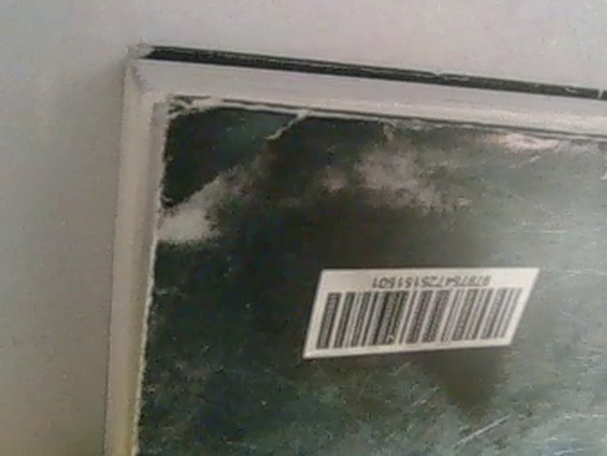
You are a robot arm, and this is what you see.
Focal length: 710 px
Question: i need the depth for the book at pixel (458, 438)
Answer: ~8.7 cm

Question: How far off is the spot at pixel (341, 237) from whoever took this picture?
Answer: ~6.9 cm

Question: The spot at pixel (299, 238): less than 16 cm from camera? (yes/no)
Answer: Yes

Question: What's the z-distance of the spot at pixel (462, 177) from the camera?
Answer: ~7.1 cm

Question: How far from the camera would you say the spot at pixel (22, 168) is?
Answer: ~7.5 cm

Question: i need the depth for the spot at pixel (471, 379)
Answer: ~8.3 cm

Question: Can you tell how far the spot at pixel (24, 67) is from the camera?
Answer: ~7.2 cm

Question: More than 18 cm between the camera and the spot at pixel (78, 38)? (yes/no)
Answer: No

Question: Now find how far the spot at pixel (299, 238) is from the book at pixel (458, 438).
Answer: ~3.7 cm

